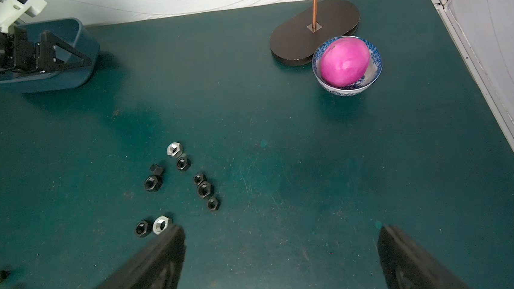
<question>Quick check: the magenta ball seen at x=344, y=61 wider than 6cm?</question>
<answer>Yep</answer>
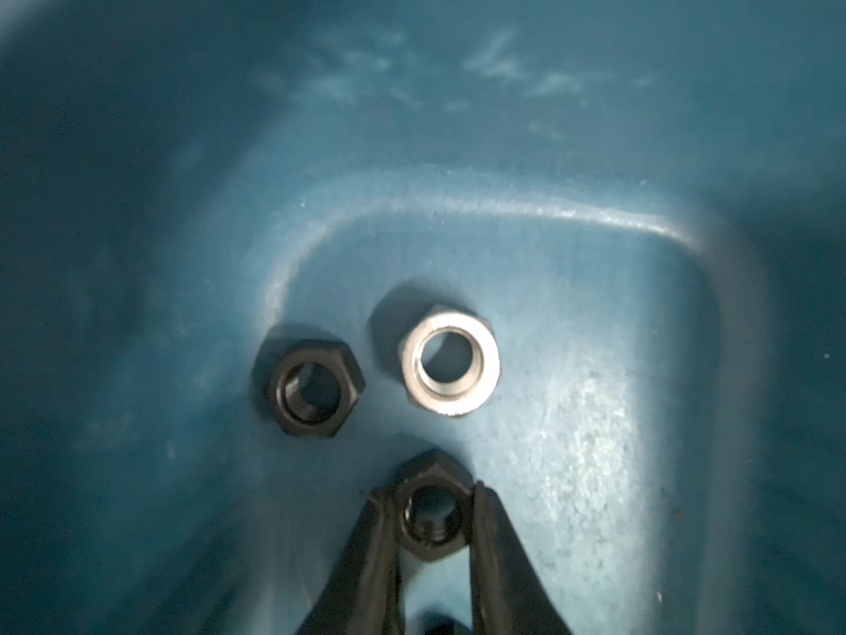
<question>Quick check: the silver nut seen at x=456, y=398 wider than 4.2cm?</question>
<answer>Nope</answer>
